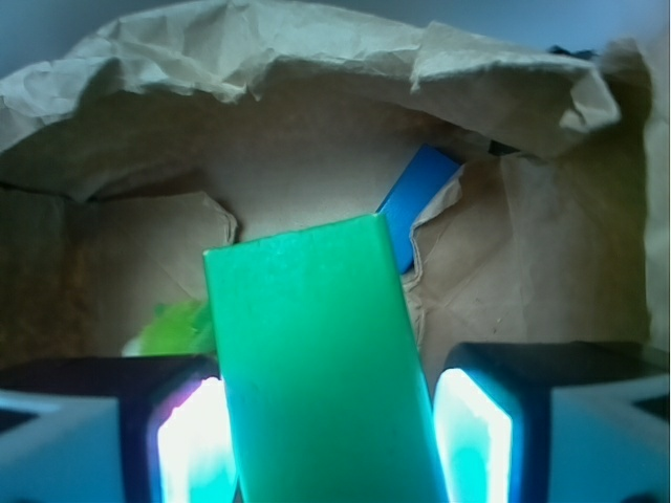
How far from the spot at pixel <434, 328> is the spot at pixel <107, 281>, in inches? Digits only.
7.7

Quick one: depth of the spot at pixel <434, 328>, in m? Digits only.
0.180

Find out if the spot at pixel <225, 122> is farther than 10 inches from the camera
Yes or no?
No.

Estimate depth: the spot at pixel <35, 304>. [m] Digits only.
0.188

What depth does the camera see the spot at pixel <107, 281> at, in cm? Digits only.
20.9

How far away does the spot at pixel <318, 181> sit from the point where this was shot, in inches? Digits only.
7.7

